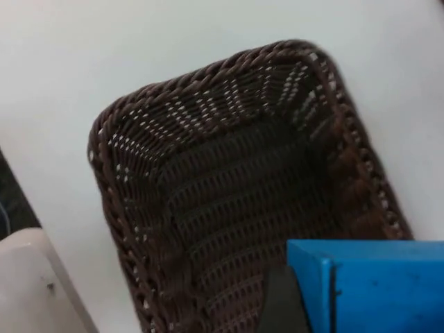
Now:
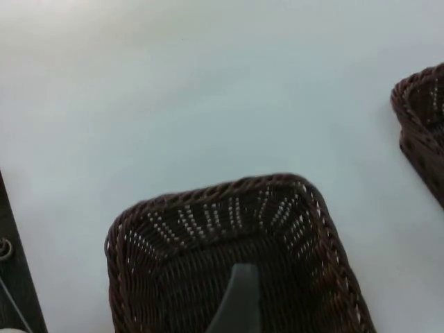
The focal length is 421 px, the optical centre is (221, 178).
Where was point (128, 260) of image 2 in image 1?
[118, 167]
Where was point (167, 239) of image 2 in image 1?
[160, 137]
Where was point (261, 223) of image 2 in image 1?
[265, 104]
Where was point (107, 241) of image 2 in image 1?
[90, 150]
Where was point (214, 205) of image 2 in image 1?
[206, 92]
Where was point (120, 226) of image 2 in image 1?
[100, 131]
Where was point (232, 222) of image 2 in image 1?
[231, 108]
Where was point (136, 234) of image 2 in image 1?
[122, 137]
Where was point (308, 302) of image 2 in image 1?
[325, 187]
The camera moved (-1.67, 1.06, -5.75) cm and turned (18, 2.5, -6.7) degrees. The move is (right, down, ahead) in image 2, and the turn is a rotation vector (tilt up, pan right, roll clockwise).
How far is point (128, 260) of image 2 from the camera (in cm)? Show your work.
Same point in image 1: (118, 167)
Lens distortion: small
Without the rotation = (118, 167) rotated by (-18, -2.5, 6.7) degrees = (88, 289)
Shift in x = 88 - 128 = -40 px
Pixels from centre = 88 - 221 = -133 px
Depth = (focal length * move right - pixels from centre * move ahead) / shift = (421 * (-1.67) - (-133) * (-5.75)) / (-40) = (-703.07 - 764.75) / (-40) = -1467.82 / (-40) = 36.7 cm
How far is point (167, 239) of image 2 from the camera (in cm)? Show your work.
Same point in image 1: (160, 137)
Lens distortion: small
Without the rotation = (160, 137) rotated by (-18, -2.5, 6.7) degrees = (137, 263)
Shift in x = 137 - 167 = -30 px
Pixels from centre = 137 - 221 = -84 px
Depth = (focal length * move right - pixels from centre * move ahead) / shift = (421 * (-1.67) - (-84) * (-5.75)) / (-30) = (-703.07 - 483) / (-30) = -1186.07 / (-30) = 39.5 cm
